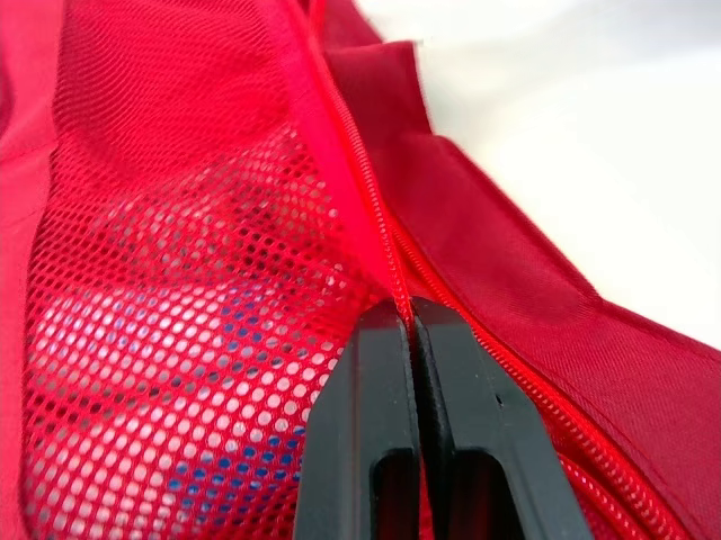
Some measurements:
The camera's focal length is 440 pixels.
Q1. hey which is further back, the spot at pixel <671, 377> or the spot at pixel <108, 177>
A1. spot at pixel <108, 177>

Q2. Who's closer to the camera, the spot at pixel <358, 144> or the spot at pixel <515, 56>?
A2. spot at pixel <358, 144>

Q3. From the camera, how far is the spot at pixel <261, 375> in meters? Round it. Leave out the unit.
A3. 0.10

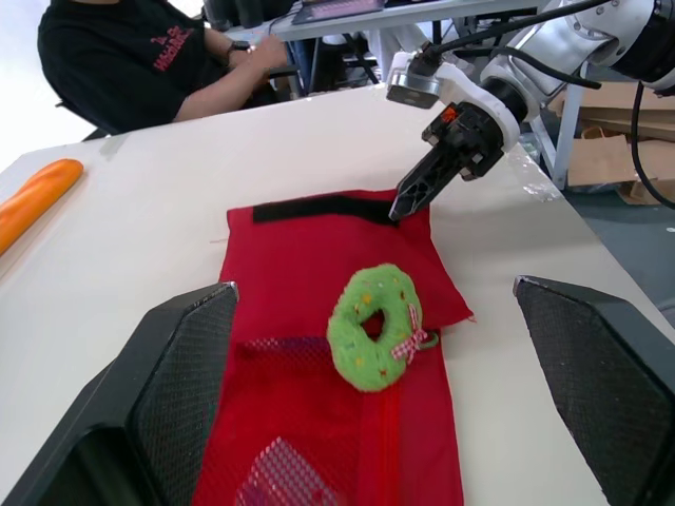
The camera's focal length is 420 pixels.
Q4. hey which is further back, the spot at pixel <488, 441> or the spot at pixel <435, 333>
A4. spot at pixel <435, 333>

Q5. Who's closer to the camera, the spot at pixel <201, 59> or the spot at pixel <446, 153>?
A5. spot at pixel <446, 153>

Q6. From the camera, how far is the spot at pixel <226, 342> in meters? Round it. Leave out the unit.
A6. 0.10

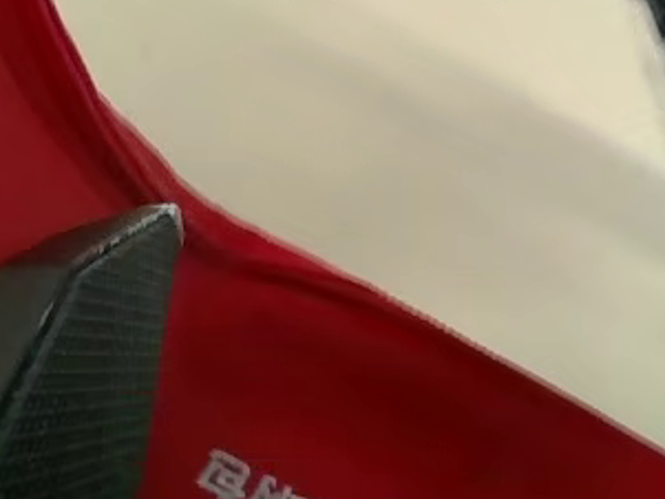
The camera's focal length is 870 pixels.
Q7. hey which is further back, the spot at pixel <98, 182> or the spot at pixel <529, 115>
A7. spot at pixel <529, 115>

Q8. Who's closer to the camera, the spot at pixel <56, 358> or the spot at pixel <164, 190>?
A8. spot at pixel <56, 358>

Q9. From the camera, how far is the spot at pixel <51, 131> in meters? Round it. Leave out the unit.
A9. 0.11

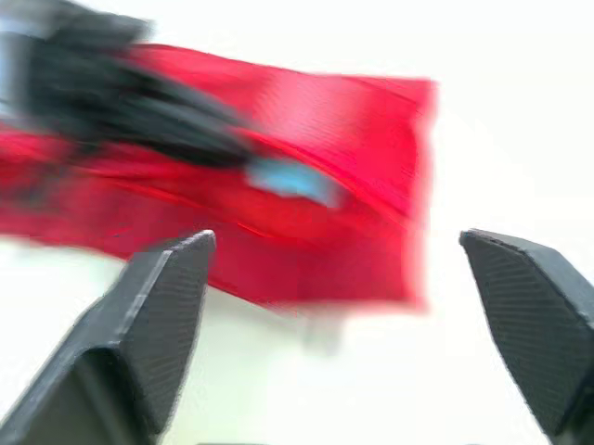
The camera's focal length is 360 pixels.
Q10. hey which is further back, the spot at pixel <536, 311> or the spot at pixel <296, 247>
A10. spot at pixel <296, 247>

Q11. Who's closer to the camera, the spot at pixel <359, 354> or the spot at pixel <20, 230>?
A11. spot at pixel <359, 354>

Q12. From the camera, how far is the spot at pixel <19, 291> in meters? Round it. Leave out the unit.
A12. 0.17

